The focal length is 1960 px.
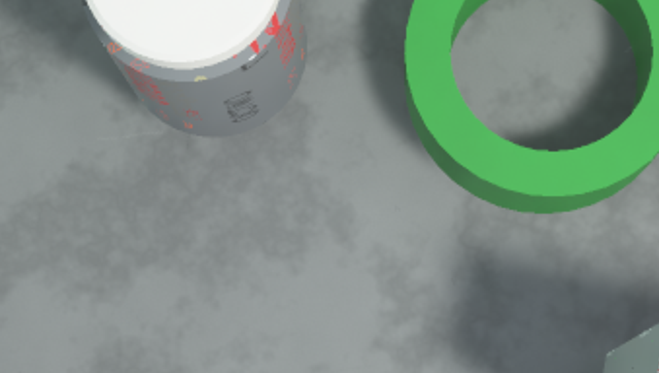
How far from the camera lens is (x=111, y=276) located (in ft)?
2.54

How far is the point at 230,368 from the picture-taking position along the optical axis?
76.7 cm

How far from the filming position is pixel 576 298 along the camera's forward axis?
766 mm

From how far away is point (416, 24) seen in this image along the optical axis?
0.73 metres
